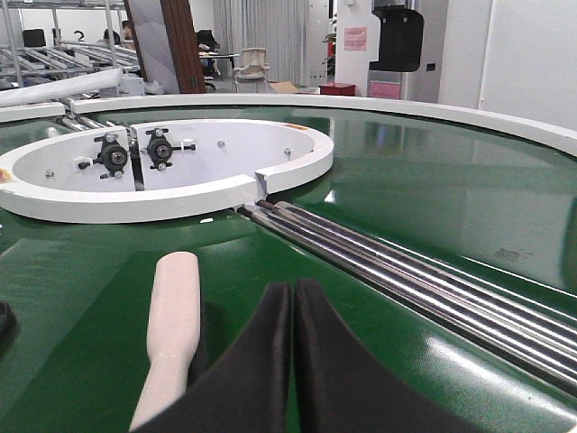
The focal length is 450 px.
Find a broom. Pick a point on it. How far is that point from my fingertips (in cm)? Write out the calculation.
Where the fingertips would meet: pixel (289, 313), depth ~ 12.0 cm
Broom: pixel (177, 317), depth ~ 32.1 cm
Ahead = object depth - fingertip depth = 32.1 - 12.0 = 20.1 cm
Right of the fingertips ~ -8.0 cm
Down from the fingertips ~ 5.2 cm
Straight-line distance = sqrt(ahead**2 + right**2 + down**2) = sqrt(20.1**2 + (-8.0)**2 + 5.2**2) = 22.2 cm
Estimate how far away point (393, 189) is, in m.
0.755
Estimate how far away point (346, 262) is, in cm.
51.7
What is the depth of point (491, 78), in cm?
329.1
